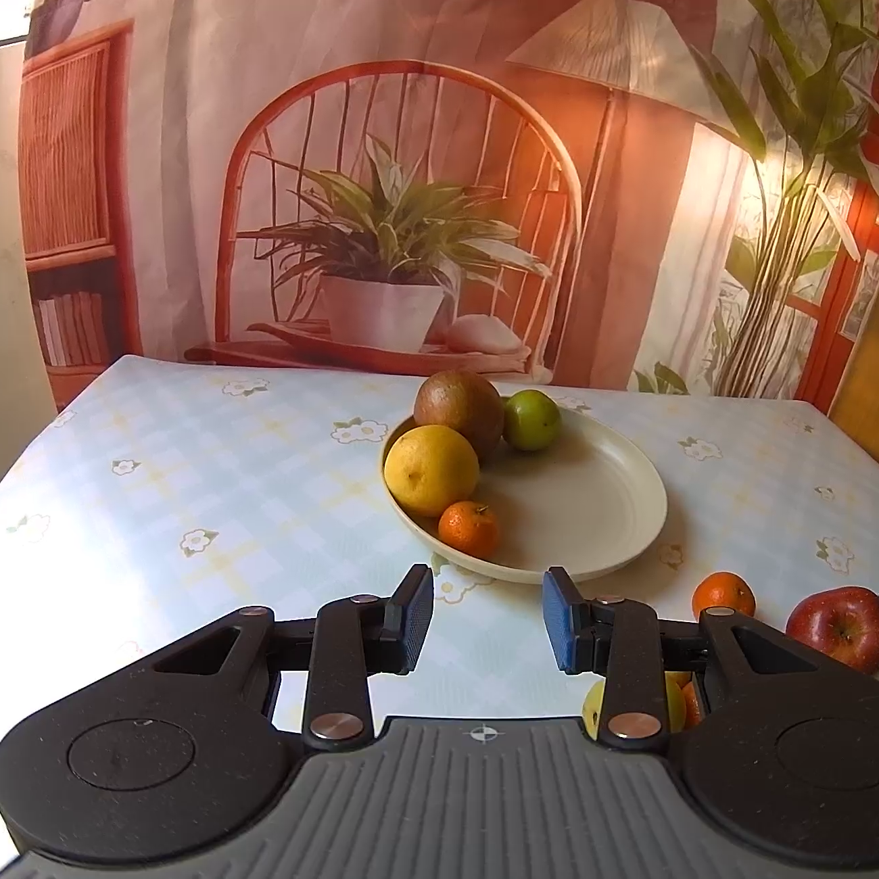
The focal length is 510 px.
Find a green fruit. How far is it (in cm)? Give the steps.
Pixel: (530, 429)
Endpoints: (530, 451), (535, 390)
Size in the image = √((535 - 530)² + (451 - 390)²) = 61 px
Real size ≈ 4.4 cm
Distance from the camera = focal length · real size / size in the image = 510 · 4.4 / 61 = 36.8 cm
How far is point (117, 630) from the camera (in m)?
0.195
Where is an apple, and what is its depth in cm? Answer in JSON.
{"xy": [846, 624], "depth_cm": 19.3}
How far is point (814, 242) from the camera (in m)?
0.514
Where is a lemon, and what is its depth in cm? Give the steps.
Pixel: (433, 468)
Endpoints: (391, 493), (470, 445)
Size in the image = √((470 - 391)² + (493 - 445)²) = 92 px
Real size ≈ 5.3 cm
Distance from the camera = focal length · real size / size in the image = 510 · 5.3 / 92 = 29.4 cm
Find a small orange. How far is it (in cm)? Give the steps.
Pixel: (466, 523)
Endpoints: (441, 514), (499, 539)
Size in the image = √((499 - 441)² + (539 - 514)²) = 63 px
Real size ≈ 3.3 cm
Distance from the camera = focal length · real size / size in the image = 510 · 3.3 / 63 = 26.7 cm
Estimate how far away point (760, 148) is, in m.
0.446
